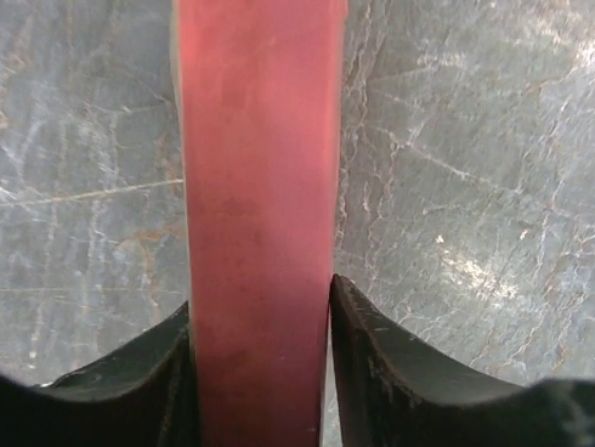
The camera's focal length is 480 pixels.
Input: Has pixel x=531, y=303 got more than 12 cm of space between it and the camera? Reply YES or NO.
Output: YES.
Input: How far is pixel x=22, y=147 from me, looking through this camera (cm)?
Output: It's roughly 17.9 cm from the lens.
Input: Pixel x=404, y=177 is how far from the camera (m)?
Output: Its depth is about 0.156 m.
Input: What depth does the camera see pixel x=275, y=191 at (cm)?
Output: Somewhere near 9.4 cm.
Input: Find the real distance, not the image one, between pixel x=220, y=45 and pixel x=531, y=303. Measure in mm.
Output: About 135 mm.
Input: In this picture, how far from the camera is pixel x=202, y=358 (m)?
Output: That's 0.094 m.
